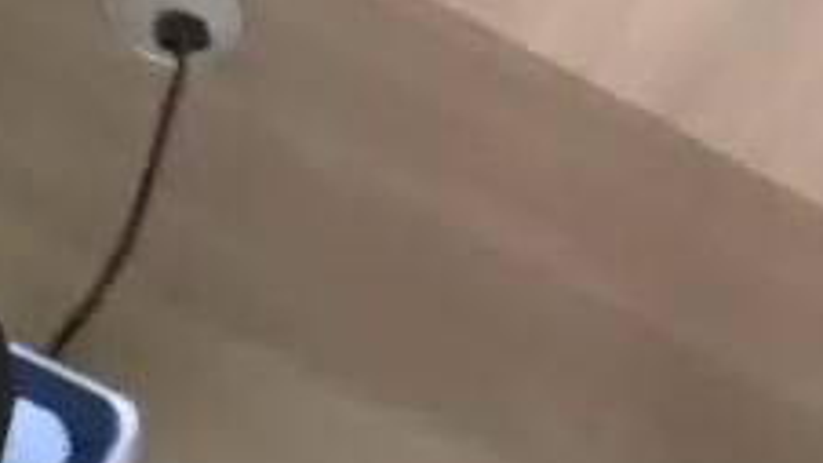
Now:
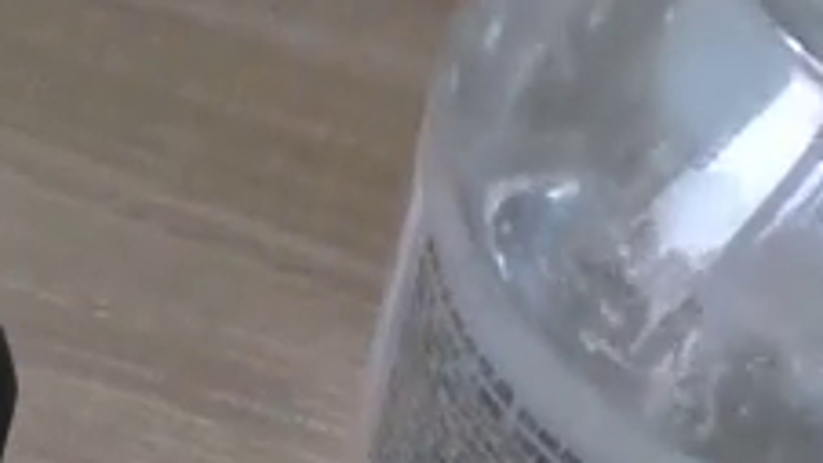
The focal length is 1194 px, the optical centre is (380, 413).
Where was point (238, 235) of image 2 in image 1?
out of view
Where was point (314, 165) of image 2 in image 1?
out of view
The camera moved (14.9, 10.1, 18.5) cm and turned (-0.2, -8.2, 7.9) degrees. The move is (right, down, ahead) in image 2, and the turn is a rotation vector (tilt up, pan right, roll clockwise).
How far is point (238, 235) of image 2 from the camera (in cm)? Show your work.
Same point in image 1: out of view, so can't triangulate
Depth: about 25.2 cm
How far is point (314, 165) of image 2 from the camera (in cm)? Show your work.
Same point in image 1: out of view, so can't triangulate
Depth: about 26.2 cm
